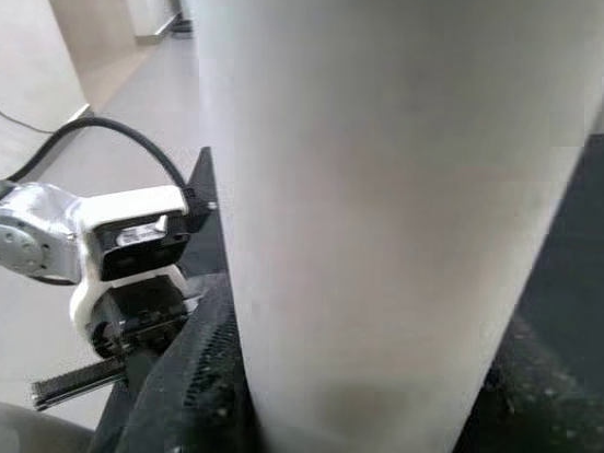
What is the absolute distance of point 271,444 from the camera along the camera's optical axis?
0.209ft

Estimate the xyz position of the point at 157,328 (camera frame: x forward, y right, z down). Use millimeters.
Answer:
(238, -78, 55)

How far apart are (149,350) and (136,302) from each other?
2.7 cm

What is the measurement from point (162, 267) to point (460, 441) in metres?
0.207

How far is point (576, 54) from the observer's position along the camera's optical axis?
4.0 cm

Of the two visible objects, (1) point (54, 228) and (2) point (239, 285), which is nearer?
(2) point (239, 285)

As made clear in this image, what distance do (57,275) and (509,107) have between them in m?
0.276

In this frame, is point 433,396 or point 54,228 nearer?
point 433,396

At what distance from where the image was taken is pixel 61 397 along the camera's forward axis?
0.828ft

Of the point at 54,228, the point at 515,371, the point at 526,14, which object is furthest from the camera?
the point at 54,228

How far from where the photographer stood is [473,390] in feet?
0.192

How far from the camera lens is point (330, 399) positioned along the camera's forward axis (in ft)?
0.180

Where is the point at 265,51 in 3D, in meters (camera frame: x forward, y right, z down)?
(0.042, -0.003, -0.016)

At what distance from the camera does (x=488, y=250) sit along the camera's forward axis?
0.051m

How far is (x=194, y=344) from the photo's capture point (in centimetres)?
6.6

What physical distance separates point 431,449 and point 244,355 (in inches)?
1.15

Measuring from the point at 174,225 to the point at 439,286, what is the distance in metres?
0.194

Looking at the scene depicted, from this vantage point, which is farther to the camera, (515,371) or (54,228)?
(54,228)

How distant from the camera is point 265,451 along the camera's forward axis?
0.216 ft

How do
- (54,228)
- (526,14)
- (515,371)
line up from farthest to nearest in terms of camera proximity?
1. (54,228)
2. (515,371)
3. (526,14)

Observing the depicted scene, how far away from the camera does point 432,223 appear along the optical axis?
0.047 meters

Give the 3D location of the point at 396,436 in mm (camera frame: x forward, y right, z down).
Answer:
(58, 12, 27)
